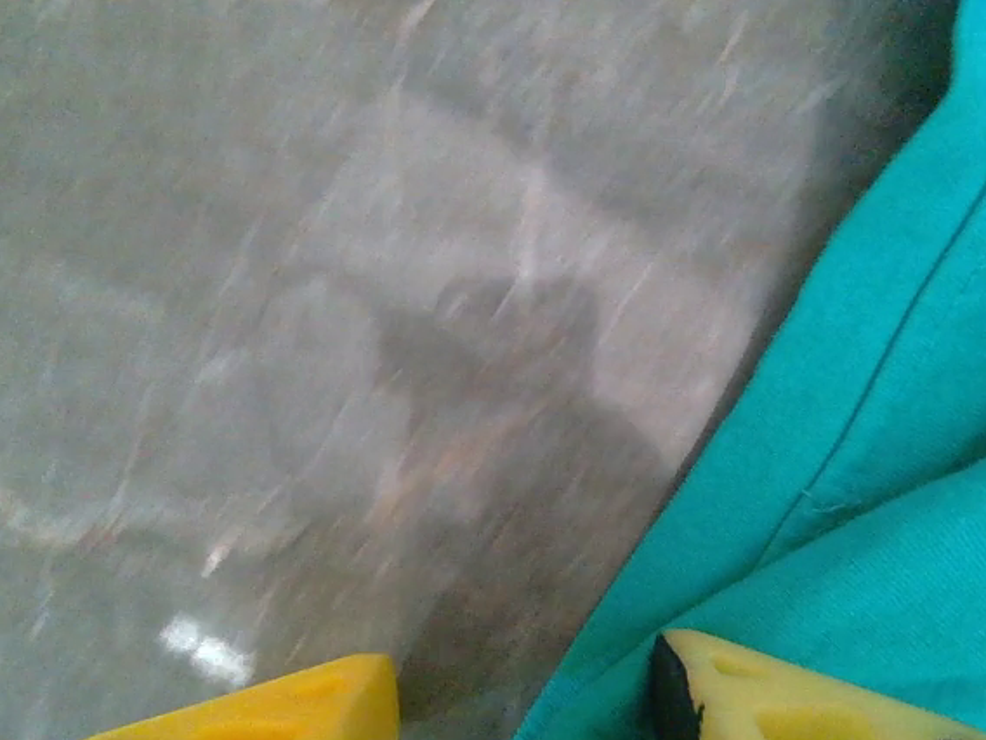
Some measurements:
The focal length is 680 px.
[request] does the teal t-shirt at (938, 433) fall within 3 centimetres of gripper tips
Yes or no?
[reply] no
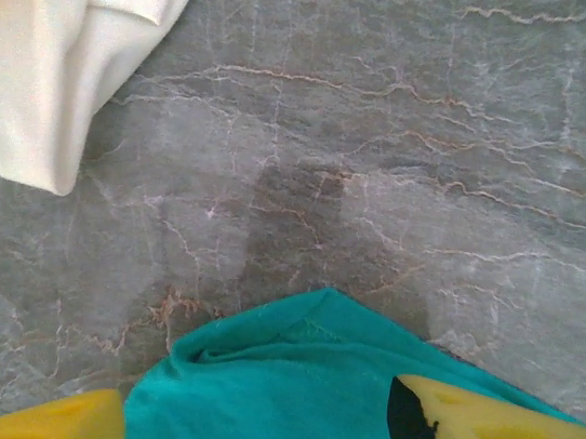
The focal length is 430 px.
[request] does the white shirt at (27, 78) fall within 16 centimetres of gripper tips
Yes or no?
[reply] yes
